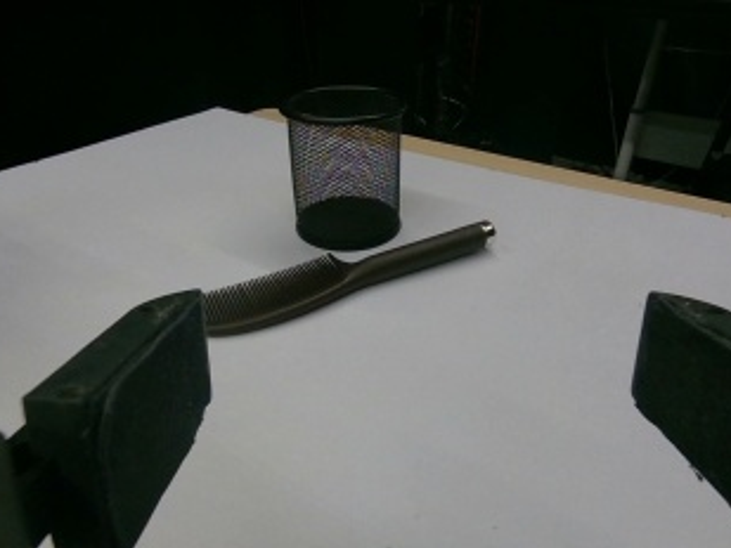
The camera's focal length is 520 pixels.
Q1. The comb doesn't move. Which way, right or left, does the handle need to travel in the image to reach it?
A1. Left.

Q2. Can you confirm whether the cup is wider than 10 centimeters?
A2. Nope.

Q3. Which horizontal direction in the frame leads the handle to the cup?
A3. Left.

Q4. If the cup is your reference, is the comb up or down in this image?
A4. Down.

